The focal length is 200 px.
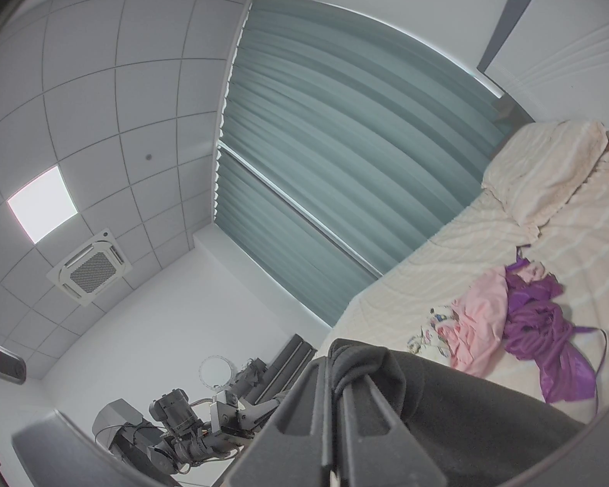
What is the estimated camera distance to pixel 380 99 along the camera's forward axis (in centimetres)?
119.6

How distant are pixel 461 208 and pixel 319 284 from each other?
6.400ft

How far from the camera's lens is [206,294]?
10.226 feet

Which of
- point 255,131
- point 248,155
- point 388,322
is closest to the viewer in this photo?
point 388,322

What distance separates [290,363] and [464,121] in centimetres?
326.7

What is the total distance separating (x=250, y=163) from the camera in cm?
227.4

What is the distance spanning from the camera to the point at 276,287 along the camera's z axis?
324.0 cm

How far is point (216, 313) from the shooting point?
2.984 m

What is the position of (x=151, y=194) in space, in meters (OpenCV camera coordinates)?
(-1.867, -0.602, 2.102)

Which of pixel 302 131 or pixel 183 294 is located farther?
pixel 183 294

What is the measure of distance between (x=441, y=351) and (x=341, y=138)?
5.325 ft

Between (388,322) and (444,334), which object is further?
(388,322)

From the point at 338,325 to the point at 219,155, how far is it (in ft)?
8.463

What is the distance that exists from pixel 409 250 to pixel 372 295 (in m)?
0.592

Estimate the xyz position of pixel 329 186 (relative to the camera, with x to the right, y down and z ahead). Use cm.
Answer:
(23.1, -53.8, 182.4)

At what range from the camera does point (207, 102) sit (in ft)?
6.191

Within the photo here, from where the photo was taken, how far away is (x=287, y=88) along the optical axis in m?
1.538

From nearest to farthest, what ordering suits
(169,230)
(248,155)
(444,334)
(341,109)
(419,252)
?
(444,334) → (419,252) → (341,109) → (248,155) → (169,230)

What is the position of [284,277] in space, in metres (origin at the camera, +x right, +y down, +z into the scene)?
(-0.325, 0.522, 3.106)

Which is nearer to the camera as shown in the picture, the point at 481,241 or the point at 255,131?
the point at 481,241

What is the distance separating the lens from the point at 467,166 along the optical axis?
3.503 ft

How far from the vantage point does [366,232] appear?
6.043 feet

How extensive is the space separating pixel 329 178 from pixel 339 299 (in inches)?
62.80
